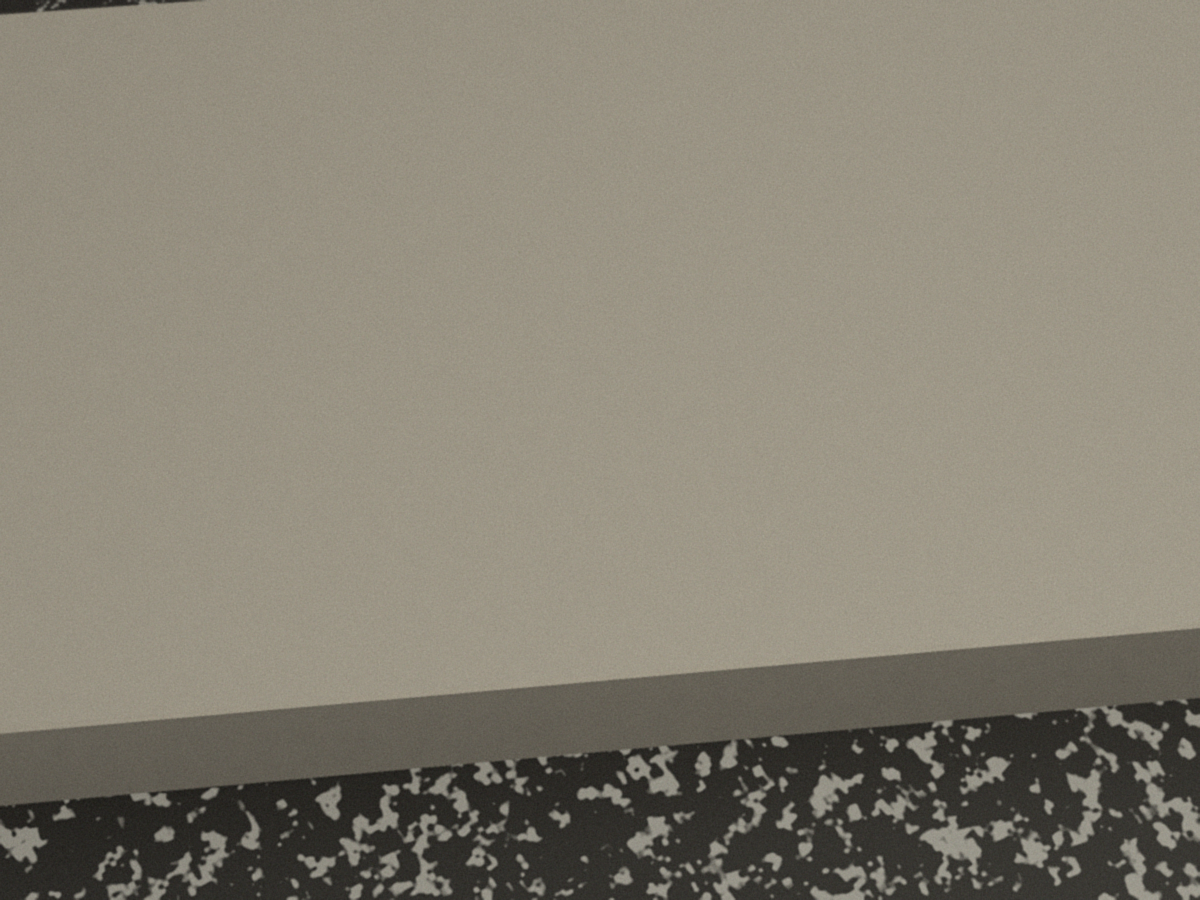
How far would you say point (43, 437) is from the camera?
361 millimetres

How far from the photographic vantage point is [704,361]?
0.370m

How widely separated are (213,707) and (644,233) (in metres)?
0.117

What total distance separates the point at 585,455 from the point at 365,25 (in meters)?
0.107

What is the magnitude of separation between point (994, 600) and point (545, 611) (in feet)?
0.243

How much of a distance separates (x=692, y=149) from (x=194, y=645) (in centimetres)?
13.3

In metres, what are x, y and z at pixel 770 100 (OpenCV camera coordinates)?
(0.033, -0.067, 0.400)

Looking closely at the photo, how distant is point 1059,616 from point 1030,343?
0.054 m

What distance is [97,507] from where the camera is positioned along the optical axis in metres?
0.354

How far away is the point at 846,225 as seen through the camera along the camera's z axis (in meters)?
0.385

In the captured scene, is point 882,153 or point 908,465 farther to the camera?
point 882,153

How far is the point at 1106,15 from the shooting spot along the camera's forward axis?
1.352ft

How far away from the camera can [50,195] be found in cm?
38.8

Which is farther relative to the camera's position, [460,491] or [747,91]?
[747,91]

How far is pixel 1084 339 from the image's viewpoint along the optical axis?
0.373 metres

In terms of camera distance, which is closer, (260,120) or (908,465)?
(908,465)

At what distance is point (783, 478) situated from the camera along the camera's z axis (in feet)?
1.174

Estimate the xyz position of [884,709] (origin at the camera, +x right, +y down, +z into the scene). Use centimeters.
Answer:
(4.9, 4.5, 36.1)

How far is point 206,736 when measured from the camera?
0.343 metres

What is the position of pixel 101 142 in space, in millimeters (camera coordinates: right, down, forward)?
(-94, -58, 394)

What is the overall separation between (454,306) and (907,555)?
0.303 feet
